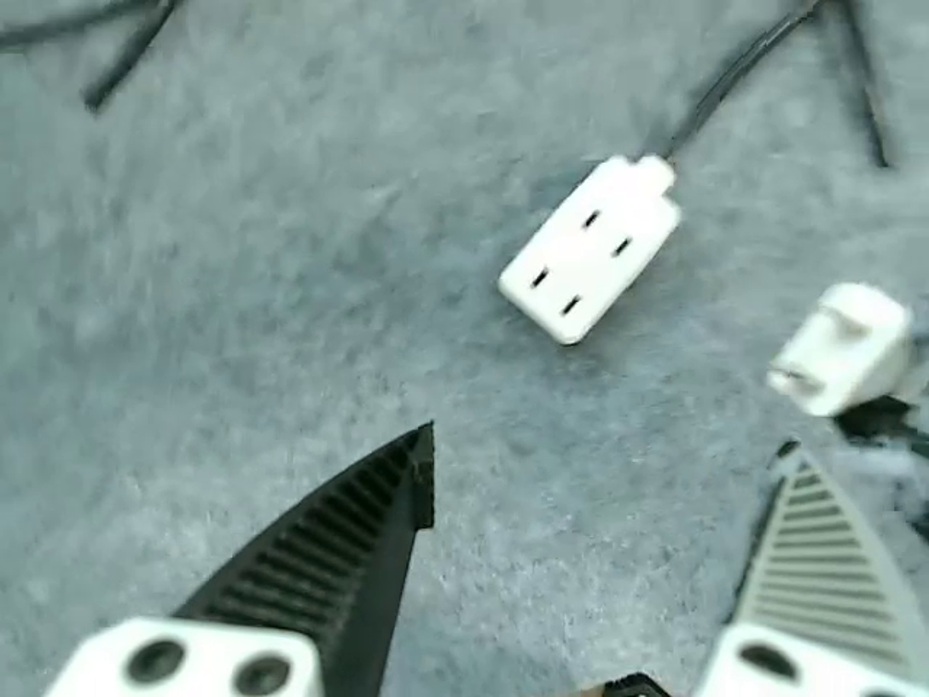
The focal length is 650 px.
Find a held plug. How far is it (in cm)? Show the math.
Location: (845, 350)
Opposite edges: (807, 413), (893, 300)
Size in pixels = √((893 - 807)² + (413 - 300)²) = 142 px
Physical size ≈ 2.5 cm
Depth = focal length · physical size / size in pixels = 650 · 2.5 / 142 = 11.4 cm
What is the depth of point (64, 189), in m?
0.215
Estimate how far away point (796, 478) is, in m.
0.104
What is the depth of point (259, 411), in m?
0.220
